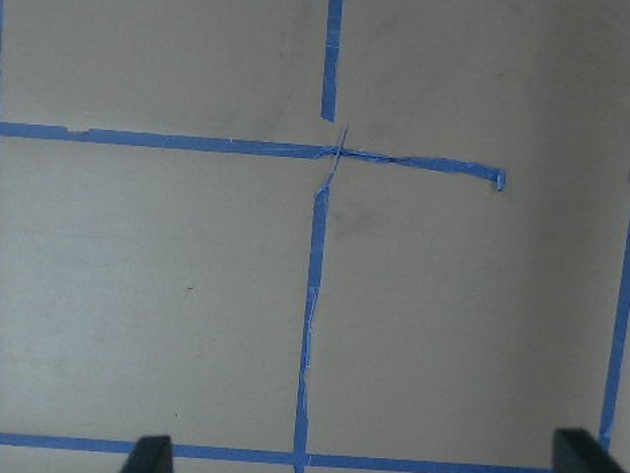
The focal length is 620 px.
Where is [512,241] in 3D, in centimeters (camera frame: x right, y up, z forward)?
(14.9, -0.4, 47.1)

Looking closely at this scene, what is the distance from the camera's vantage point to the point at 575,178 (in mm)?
466

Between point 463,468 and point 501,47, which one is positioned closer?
point 501,47

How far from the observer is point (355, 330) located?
478 mm

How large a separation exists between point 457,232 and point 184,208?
206 mm

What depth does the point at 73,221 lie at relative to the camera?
0.463 m

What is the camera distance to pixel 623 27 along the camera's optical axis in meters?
0.452

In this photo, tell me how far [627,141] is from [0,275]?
0.480 meters

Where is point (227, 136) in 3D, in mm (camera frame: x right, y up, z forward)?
(-65, 74, 457)

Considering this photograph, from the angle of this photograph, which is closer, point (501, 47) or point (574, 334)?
point (501, 47)

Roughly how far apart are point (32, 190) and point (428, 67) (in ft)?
1.003

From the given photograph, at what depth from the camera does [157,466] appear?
0.437 feet

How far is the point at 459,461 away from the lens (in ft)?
1.617

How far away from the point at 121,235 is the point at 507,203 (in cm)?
29.0

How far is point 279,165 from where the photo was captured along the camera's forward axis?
461 mm

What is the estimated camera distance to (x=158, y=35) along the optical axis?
0.447 metres

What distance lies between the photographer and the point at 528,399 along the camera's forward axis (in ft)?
1.599

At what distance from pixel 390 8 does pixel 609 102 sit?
0.577 ft

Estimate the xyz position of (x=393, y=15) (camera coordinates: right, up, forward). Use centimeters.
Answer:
(5.7, 16.0, 44.8)

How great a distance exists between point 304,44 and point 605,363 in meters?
0.334
